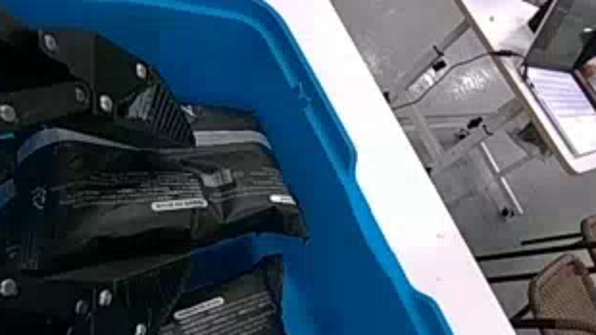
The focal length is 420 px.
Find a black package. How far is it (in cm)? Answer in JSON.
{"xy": [118, 199], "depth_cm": 15.3}
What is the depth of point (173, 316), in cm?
17.4
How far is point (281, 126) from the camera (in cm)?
25.3
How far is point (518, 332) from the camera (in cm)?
175.0
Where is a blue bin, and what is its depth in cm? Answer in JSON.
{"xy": [197, 27], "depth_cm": 23.5}
